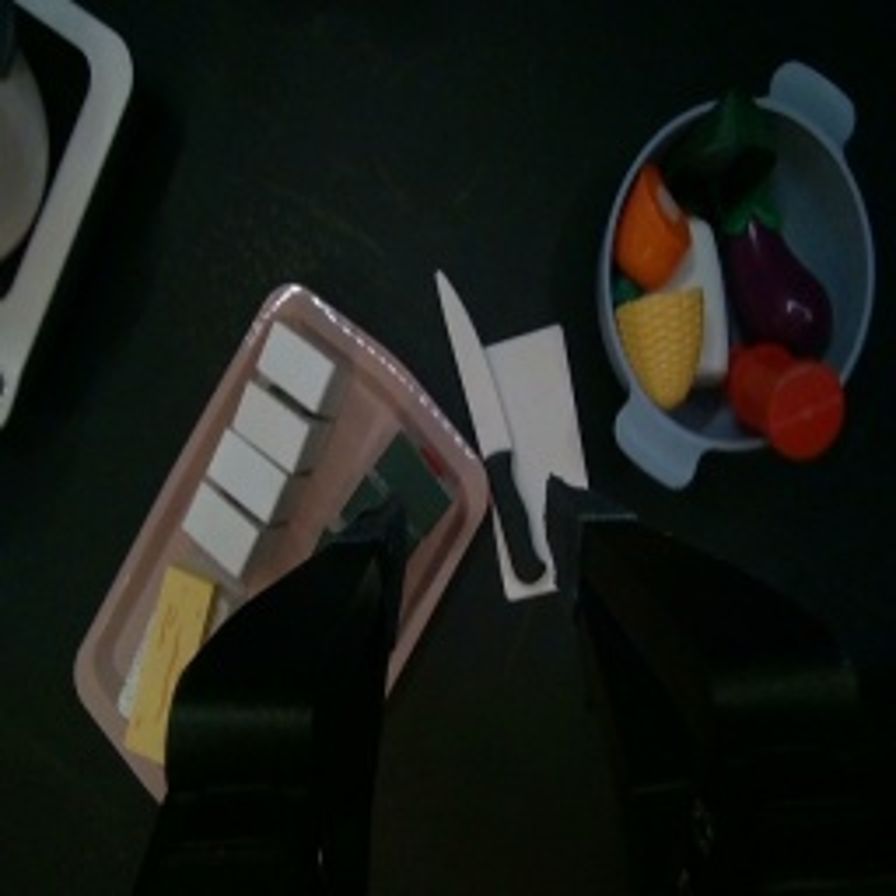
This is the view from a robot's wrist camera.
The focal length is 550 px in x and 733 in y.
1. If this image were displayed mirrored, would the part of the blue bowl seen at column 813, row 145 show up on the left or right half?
Left
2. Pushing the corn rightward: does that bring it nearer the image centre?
No
